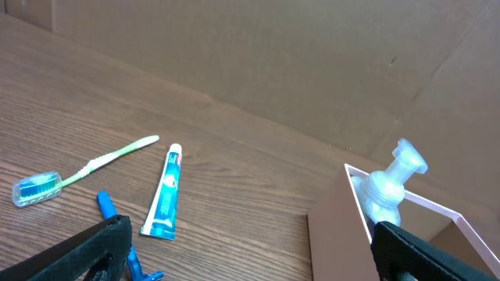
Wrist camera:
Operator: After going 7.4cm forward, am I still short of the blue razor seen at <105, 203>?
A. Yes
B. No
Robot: A
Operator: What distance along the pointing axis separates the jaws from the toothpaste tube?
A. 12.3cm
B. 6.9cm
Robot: A
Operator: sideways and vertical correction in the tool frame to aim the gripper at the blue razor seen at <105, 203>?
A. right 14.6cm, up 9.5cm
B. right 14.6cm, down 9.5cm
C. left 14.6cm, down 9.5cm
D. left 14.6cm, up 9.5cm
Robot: C
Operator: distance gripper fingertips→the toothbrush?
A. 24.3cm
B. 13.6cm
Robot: A
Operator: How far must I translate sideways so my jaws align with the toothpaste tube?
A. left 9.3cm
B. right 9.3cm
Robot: A
